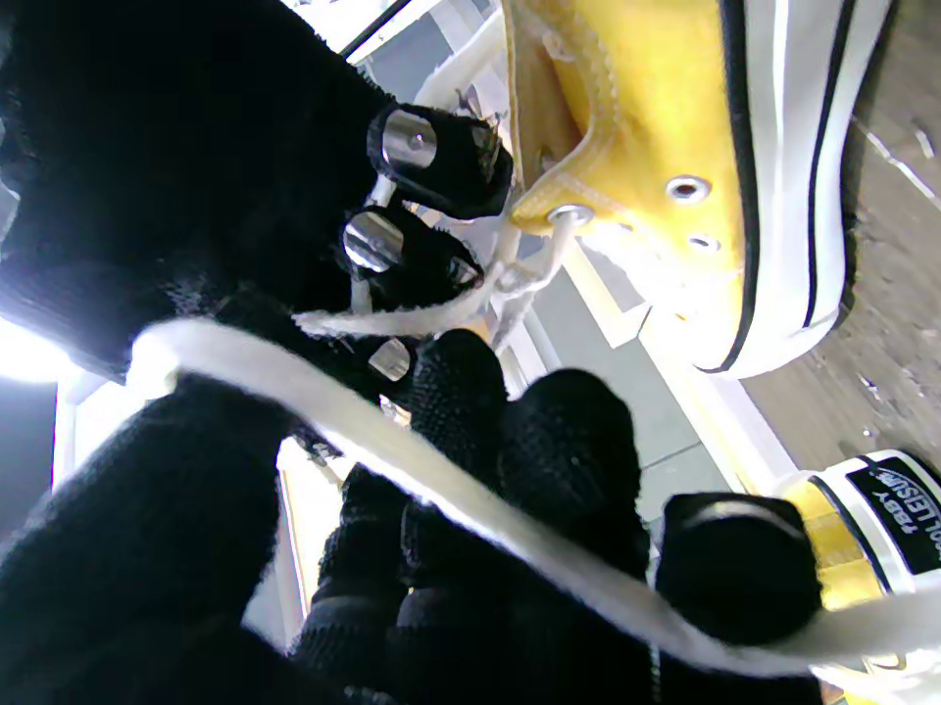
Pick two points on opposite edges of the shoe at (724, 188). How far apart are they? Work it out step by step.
Actual size: about 7.2 cm
Edges: (525, 188), (839, 188)
Size in pixels = 839 - 525 = 314 px
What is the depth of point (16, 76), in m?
0.11
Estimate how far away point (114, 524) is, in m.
0.06
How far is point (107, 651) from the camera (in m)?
0.05
